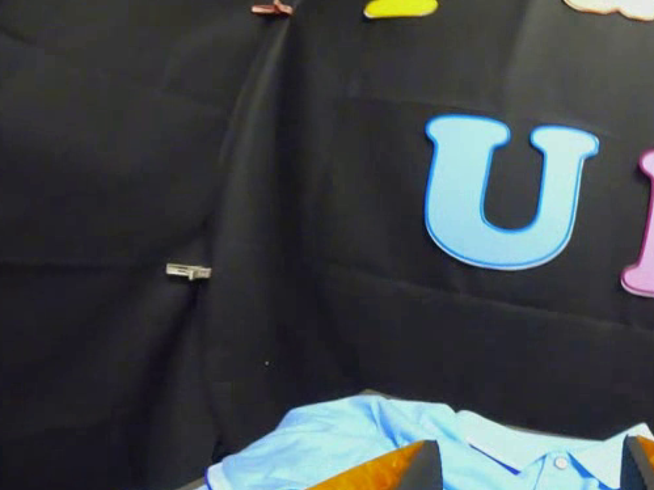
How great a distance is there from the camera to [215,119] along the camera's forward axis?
0.99m

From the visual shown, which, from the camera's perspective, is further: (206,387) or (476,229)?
(206,387)

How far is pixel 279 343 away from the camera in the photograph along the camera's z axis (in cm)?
100.1

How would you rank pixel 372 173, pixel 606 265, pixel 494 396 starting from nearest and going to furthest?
pixel 606 265
pixel 494 396
pixel 372 173

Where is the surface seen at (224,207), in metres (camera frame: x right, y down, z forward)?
(-0.256, -0.100, 1.024)

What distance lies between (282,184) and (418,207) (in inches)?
13.57

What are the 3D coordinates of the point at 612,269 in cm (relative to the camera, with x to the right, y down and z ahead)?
(48.8, 4.7, 62.2)

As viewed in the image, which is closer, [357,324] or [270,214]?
[357,324]

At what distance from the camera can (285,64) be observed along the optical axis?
1.02m

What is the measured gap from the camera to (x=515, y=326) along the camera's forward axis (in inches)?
28.11

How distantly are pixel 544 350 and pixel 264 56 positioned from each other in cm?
101.8

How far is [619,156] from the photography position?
617 millimetres

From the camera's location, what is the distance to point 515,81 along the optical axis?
0.72 meters

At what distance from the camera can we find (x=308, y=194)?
951 mm

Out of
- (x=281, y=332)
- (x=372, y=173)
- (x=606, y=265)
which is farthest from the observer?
(x=281, y=332)

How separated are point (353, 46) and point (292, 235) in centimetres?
50.4

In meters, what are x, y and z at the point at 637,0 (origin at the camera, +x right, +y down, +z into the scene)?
(0.551, -0.621, 0.588)

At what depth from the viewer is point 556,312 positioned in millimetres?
675

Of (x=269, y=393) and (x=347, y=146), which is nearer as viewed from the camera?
(x=347, y=146)

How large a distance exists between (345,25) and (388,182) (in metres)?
0.48

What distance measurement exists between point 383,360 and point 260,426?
1.454 ft

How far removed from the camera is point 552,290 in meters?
0.68

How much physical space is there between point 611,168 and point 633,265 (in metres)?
0.21
